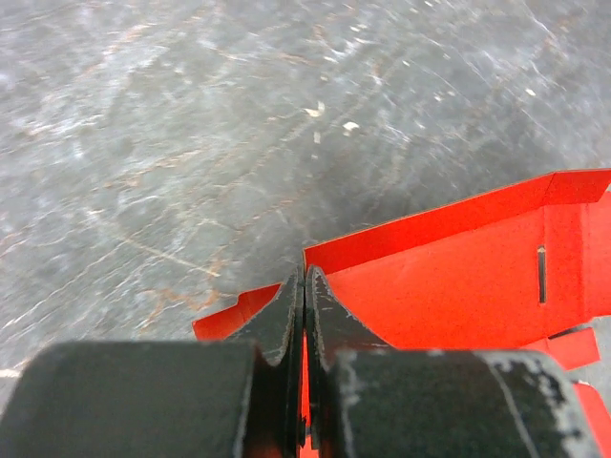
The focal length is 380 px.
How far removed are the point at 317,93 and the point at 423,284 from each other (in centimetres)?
13.7

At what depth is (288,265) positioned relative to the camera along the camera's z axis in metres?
0.212

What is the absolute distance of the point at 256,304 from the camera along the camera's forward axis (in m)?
0.198

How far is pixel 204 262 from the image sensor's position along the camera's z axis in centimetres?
20.8

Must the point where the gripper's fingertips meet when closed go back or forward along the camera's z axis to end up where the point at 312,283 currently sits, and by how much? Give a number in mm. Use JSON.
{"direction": "back", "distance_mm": 24}

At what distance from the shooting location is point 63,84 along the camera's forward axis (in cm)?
22.7

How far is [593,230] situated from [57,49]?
331 millimetres

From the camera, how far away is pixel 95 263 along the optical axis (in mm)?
203

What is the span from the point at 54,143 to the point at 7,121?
3.2 cm

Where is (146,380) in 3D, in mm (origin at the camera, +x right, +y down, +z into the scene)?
(-14, 13, 32)

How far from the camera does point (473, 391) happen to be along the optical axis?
3.1cm

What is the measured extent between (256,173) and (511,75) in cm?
18.9

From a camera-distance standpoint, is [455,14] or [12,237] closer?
[12,237]

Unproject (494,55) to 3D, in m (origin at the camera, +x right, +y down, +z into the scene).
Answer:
(0.128, -0.122, 0.260)

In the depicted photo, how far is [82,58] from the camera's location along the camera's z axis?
233mm

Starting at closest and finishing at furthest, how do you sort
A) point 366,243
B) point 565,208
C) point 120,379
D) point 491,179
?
point 120,379 → point 366,243 → point 565,208 → point 491,179

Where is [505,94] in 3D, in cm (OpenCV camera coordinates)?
(13.2, -9.2, 25.3)

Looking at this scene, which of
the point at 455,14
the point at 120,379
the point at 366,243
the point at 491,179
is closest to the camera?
the point at 120,379

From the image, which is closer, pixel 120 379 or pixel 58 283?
pixel 120 379

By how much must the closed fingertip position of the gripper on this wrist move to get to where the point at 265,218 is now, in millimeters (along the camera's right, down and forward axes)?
(-24, -26, 68)

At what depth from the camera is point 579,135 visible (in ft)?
0.819

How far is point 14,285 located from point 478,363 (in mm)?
239

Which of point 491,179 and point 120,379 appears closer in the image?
point 120,379

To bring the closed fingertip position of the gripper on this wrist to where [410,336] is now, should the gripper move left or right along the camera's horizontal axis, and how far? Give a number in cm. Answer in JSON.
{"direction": "right", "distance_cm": 5.3}

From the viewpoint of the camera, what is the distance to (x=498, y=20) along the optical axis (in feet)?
0.879

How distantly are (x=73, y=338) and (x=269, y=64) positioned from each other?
0.197 m

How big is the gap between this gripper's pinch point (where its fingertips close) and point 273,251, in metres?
0.067
